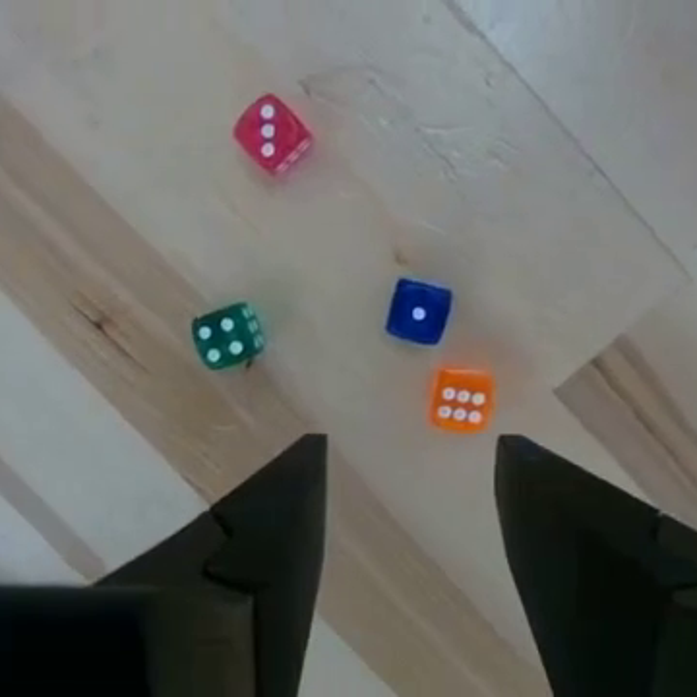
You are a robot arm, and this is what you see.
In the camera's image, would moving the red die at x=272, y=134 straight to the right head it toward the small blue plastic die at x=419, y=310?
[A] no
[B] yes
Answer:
B
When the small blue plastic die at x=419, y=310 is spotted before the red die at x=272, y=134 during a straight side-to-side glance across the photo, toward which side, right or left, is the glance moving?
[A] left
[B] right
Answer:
A
